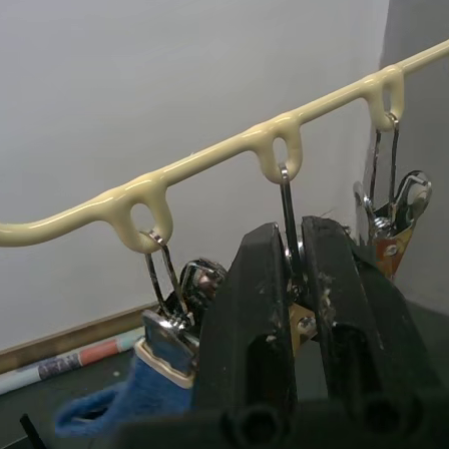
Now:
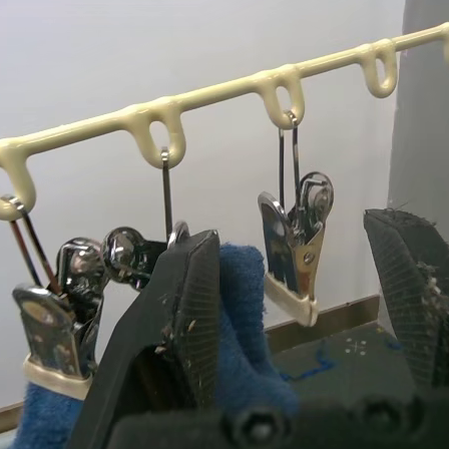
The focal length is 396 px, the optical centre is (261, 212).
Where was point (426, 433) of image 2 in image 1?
on the gripper
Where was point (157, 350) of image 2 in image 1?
on the gripper
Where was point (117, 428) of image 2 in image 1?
on the gripper
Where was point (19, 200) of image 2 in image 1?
moved
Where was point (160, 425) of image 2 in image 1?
on the gripper
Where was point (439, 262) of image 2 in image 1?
on the gripper
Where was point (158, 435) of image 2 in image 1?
on the gripper
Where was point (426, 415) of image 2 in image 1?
on the gripper
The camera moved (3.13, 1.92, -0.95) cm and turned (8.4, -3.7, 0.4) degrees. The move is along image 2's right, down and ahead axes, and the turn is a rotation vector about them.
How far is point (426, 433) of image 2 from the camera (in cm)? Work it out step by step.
Match in image 1: it moves with the camera, so can't triangulate
Depth by eye ≈ 5.0 cm
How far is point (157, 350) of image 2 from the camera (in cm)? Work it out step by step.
Match in image 1: it moves with the camera, so can't triangulate
Depth by eye ≈ 6.6 cm
